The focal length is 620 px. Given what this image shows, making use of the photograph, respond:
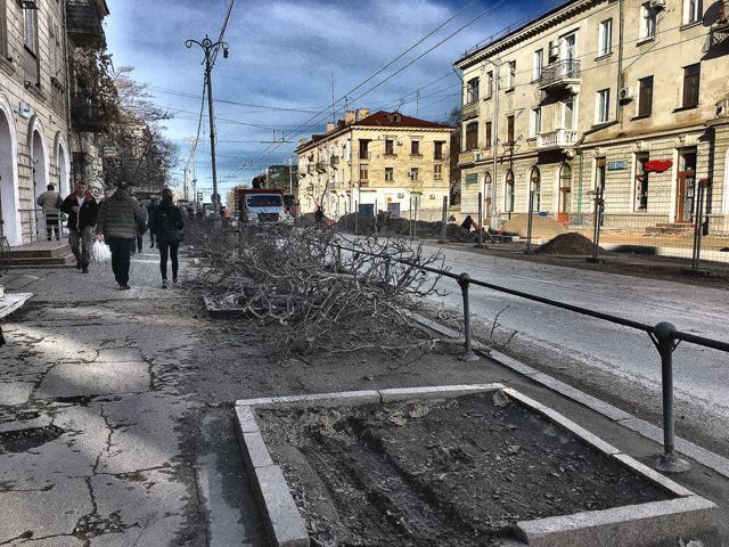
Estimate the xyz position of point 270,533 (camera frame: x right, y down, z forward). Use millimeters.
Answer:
(-425, 1178, 2795)

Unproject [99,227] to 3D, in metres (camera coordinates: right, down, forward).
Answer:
(-4.49, -0.78, 10.47)

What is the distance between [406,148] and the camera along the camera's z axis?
235 ft

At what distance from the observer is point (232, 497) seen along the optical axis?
10.7ft

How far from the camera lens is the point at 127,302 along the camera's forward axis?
9391mm

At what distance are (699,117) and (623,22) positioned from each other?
7676 mm

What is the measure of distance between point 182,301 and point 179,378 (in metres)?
4.44

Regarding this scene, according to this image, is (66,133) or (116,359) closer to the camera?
(116,359)

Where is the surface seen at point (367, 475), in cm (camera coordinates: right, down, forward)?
(2, 116, 354)

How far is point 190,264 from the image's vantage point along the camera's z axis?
52.3ft

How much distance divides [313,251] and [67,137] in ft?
66.6

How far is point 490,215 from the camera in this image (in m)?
44.3

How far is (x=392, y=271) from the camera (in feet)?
22.2

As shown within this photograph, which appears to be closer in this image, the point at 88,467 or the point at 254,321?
the point at 88,467

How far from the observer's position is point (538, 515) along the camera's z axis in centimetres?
306

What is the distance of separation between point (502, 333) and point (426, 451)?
4459 millimetres

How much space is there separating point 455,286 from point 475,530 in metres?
9.99

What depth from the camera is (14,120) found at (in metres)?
16.2

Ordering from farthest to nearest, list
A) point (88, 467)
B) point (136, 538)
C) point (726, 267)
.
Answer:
point (726, 267) > point (88, 467) > point (136, 538)

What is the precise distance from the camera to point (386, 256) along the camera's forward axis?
21.8ft

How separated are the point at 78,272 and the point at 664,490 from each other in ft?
42.3

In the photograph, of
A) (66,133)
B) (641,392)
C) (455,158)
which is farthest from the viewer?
(455,158)

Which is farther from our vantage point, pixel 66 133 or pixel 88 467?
pixel 66 133
